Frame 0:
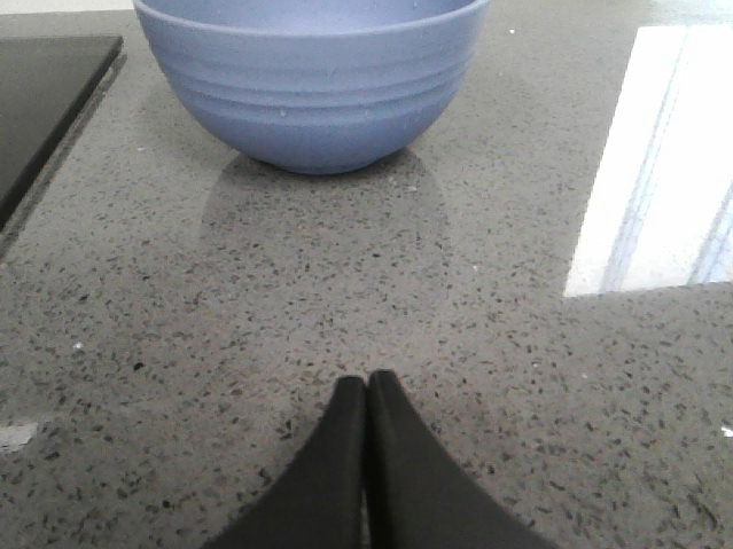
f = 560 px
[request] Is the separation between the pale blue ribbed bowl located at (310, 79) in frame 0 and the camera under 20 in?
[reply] Yes.
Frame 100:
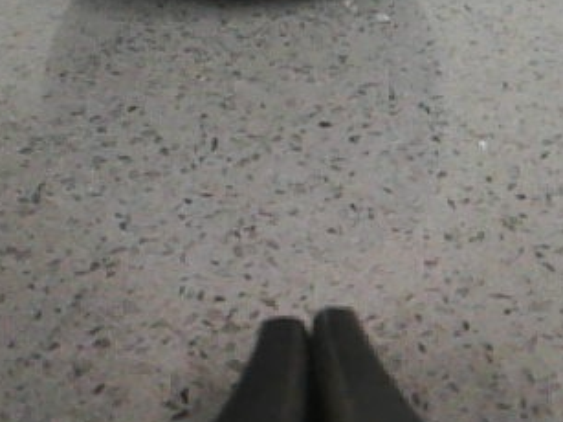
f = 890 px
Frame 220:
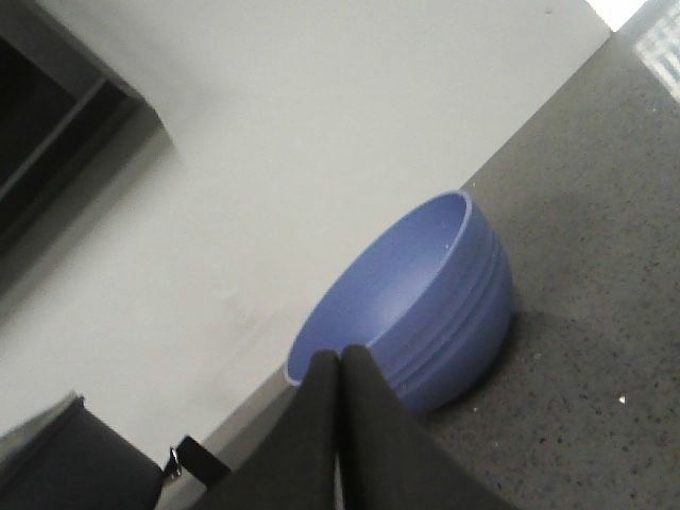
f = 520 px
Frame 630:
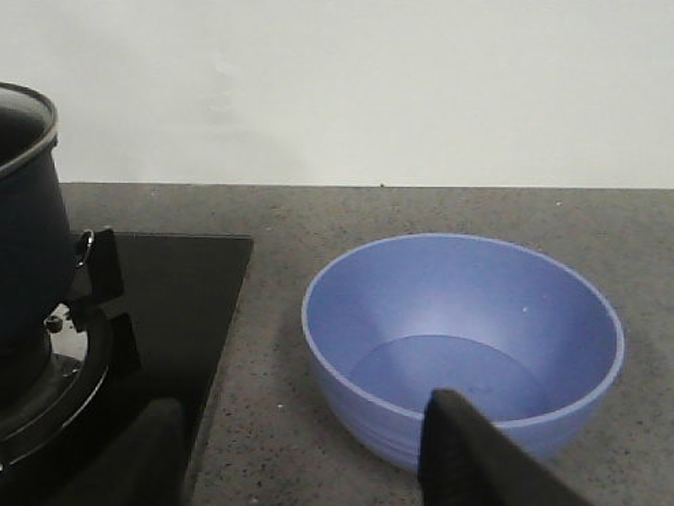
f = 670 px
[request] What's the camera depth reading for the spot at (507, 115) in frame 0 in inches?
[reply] 12.4 in.
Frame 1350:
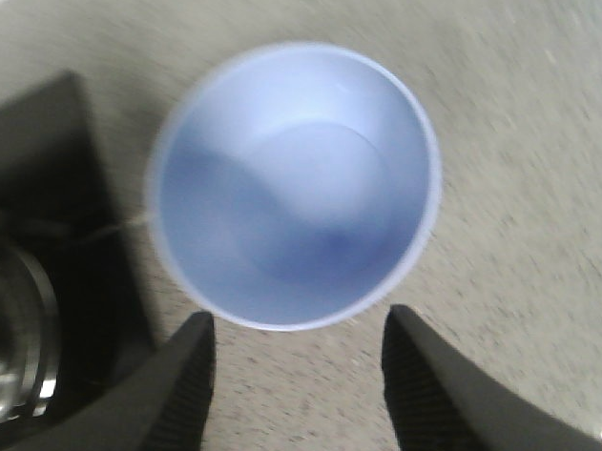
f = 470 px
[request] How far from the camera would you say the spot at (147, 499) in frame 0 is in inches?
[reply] 5.4 in.
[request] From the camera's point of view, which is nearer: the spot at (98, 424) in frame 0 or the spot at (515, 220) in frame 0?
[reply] The spot at (98, 424) in frame 0.
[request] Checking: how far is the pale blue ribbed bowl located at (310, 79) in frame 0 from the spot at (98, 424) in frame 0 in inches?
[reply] 5.0 in.
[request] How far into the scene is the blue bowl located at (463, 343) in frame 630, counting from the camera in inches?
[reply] 15.8 in.
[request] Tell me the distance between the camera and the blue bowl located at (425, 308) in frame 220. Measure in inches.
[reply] 9.1 in.
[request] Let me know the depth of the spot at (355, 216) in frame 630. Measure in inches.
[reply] 22.2 in.
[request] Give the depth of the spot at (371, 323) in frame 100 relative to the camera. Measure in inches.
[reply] 6.5 in.
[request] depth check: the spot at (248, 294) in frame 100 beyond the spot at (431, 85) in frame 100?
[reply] No.
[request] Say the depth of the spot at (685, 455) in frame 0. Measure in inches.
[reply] 5.7 in.
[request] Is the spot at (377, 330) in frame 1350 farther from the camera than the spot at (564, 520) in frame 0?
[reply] Yes.
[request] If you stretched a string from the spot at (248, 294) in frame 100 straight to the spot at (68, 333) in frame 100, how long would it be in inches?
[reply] 1.3 in.
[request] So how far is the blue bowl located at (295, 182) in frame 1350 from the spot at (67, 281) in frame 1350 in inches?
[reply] 7.0 in.
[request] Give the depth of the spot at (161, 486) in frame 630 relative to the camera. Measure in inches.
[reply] 3.7 in.
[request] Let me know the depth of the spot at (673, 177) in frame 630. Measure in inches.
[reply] 24.7 in.
